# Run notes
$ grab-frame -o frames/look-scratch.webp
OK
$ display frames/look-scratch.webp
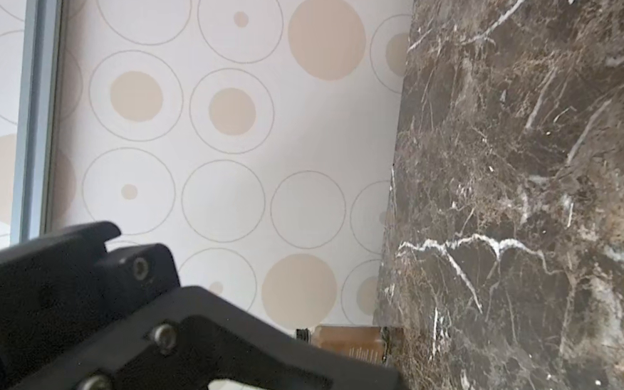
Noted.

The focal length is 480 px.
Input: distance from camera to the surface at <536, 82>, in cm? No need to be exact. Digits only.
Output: 28
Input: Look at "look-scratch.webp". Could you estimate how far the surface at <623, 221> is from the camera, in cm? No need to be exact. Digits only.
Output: 19
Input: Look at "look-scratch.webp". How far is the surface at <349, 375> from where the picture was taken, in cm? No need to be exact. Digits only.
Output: 11
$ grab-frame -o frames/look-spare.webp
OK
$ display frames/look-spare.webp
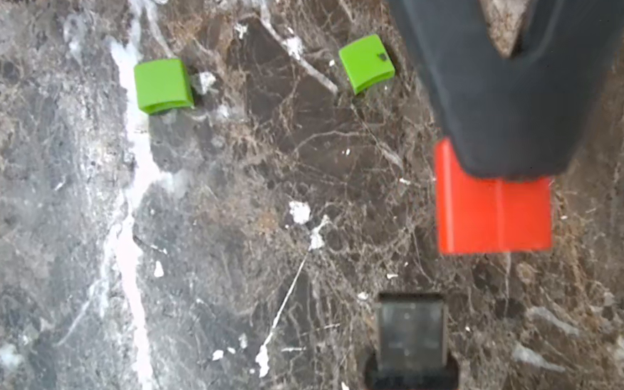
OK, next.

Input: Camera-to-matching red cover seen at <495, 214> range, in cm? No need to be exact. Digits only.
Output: 7
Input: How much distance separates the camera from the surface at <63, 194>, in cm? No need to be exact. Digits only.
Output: 21
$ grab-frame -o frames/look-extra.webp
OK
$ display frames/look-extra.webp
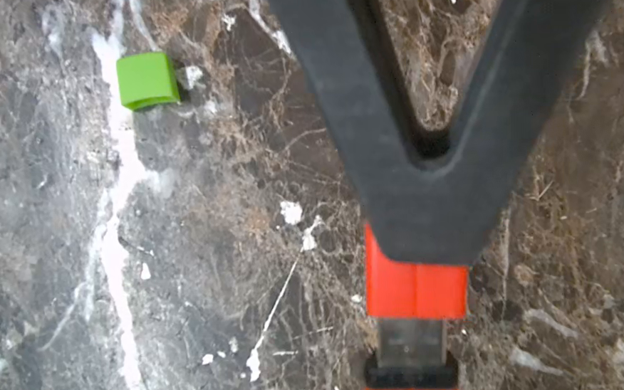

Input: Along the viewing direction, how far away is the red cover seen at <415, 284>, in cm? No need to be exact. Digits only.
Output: 8
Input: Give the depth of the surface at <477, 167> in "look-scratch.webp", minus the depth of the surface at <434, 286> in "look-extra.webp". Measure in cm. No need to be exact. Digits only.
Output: 28
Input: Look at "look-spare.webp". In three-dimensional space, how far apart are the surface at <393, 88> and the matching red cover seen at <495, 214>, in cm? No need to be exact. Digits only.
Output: 14
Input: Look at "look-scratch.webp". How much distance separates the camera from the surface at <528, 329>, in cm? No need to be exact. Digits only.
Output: 26
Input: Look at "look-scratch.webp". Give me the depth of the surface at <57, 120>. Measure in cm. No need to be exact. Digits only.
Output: 65
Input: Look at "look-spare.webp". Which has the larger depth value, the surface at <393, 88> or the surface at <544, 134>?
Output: surface at <393, 88>
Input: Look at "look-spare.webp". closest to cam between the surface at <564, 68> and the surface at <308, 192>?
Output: surface at <564, 68>
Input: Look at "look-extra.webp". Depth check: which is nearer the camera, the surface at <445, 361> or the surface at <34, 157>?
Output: surface at <445, 361>
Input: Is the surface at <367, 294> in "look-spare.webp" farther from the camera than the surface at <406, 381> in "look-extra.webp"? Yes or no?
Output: Yes.
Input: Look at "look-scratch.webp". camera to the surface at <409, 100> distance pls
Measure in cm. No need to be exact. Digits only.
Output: 57
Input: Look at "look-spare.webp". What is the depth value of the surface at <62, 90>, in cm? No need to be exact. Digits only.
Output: 22
